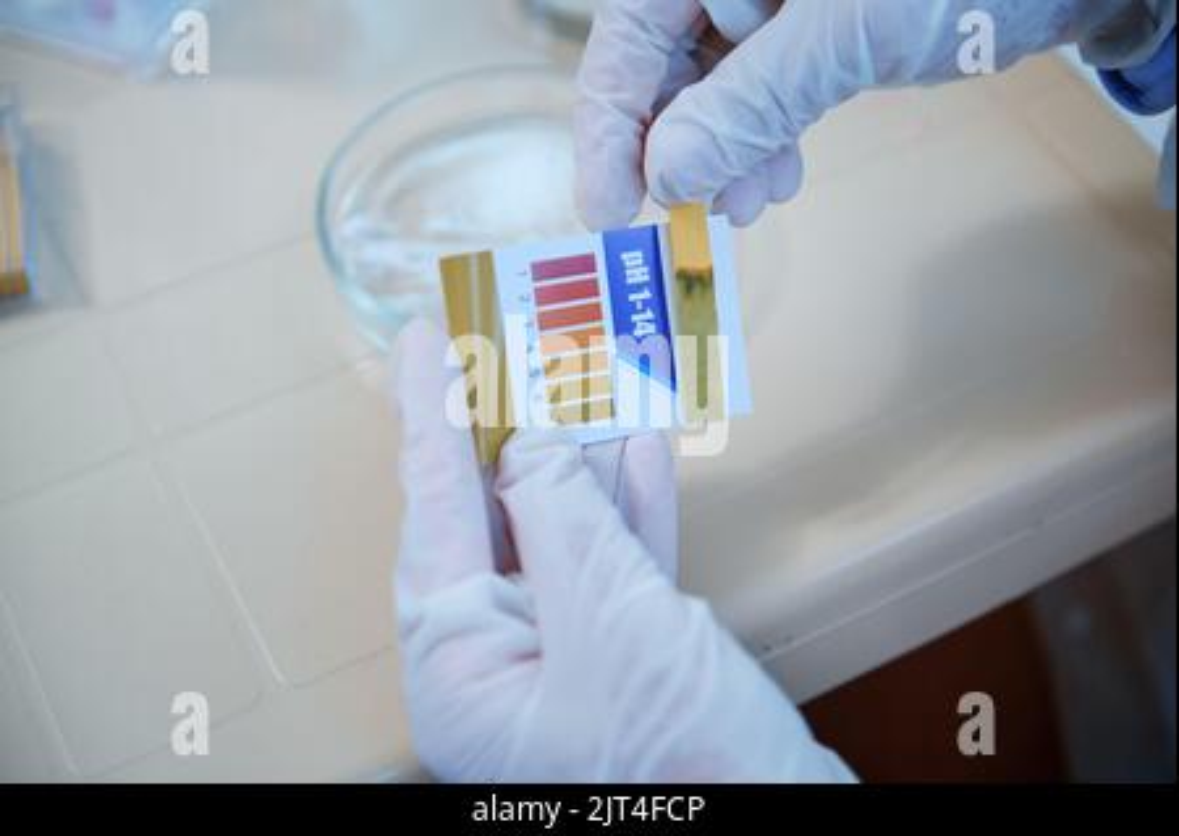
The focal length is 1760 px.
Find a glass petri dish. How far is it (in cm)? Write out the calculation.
Location: (446, 187)
Opposite edges: (336, 279), (572, 79)
Apparent size = sqrt((572 - 336)^2 + (279 - 79)^2) = 309 px
Actual size: about 9.8 cm
Depth = focal length * actual size / apparent size = 1760 * 9.8 / 309 = 55.8 cm
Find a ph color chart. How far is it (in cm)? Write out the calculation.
Location: (609, 328)
Opposite edges: (449, 326), (740, 331)
Apparent size = sqrt((740 - 449)^2 + (331 - 326)^2) = 291 px
Actual size: about 7.3 cm
Depth = focal length * actual size / apparent size = 1760 * 7.3 / 291 = 44.2 cm
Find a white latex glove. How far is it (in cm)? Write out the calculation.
Location: (564, 619)
Opposite edges: (396, 373), (721, 777)
Apparent size = sqrt((721 - 396)^2 + (777 - 373)^2) = 518 px
Actual size: about 12.6 cm
Depth = focal length * actual size / apparent size = 1760 * 12.6 / 518 = 42.8 cm
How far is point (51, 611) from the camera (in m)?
0.475
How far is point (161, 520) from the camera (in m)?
0.490
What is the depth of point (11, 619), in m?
0.474
